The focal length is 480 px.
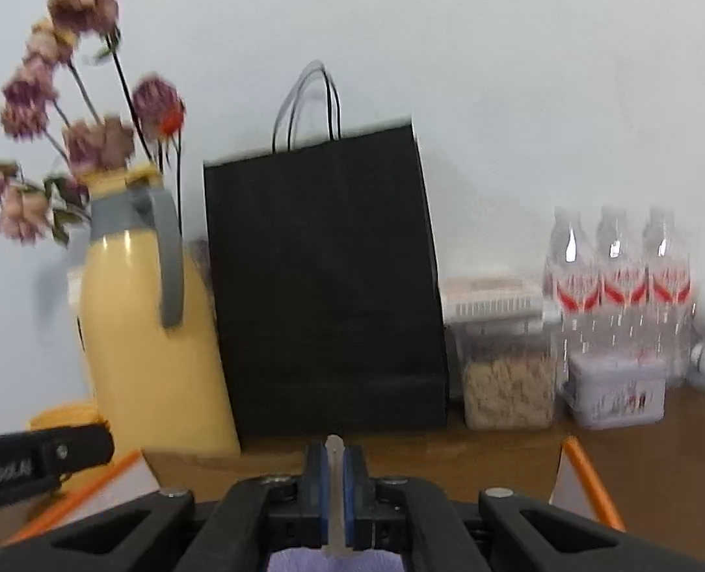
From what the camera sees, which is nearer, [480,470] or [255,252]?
[480,470]

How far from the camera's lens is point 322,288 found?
0.52m

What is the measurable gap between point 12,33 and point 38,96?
530mm

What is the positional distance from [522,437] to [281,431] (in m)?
0.27

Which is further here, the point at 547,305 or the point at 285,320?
the point at 285,320

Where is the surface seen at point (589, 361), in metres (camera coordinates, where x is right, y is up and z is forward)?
(0.250, -0.074, 0.462)

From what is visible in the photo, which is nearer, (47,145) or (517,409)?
(517,409)

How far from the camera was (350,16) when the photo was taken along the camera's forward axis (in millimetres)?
574

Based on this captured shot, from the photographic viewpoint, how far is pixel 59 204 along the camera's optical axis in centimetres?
53.5

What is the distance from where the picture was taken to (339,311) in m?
0.51

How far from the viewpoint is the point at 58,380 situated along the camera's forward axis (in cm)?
75.6

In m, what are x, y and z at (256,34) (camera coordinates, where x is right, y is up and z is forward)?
(-0.128, 0.356, 0.602)

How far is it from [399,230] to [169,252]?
0.736 ft

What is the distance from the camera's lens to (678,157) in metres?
0.51

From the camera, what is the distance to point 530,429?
1.513 feet

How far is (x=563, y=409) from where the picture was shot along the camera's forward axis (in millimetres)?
489

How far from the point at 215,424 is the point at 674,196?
0.61m
